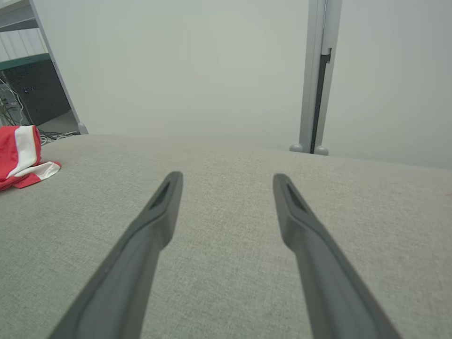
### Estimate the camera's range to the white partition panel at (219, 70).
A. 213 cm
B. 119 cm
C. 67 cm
C

